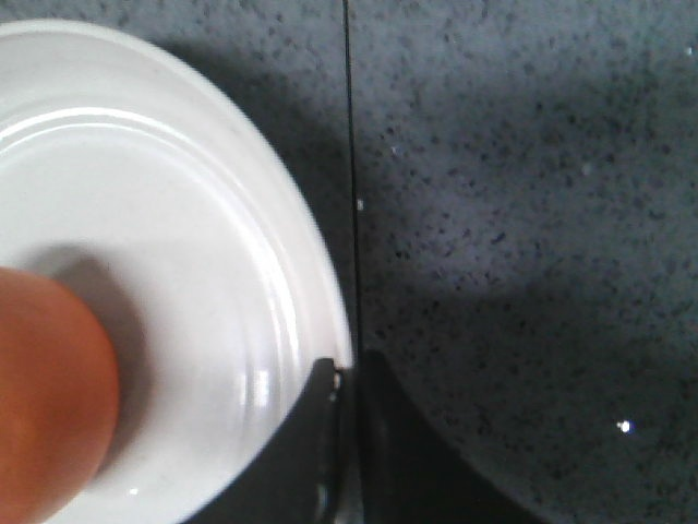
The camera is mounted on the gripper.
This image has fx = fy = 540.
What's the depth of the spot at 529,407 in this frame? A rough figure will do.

Maybe 15 cm.

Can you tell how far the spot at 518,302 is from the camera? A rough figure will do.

It's roughly 16 cm from the lens.

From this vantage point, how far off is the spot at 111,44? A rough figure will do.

Roughly 15 cm.

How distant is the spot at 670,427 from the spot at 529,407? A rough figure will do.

It's about 4 cm.

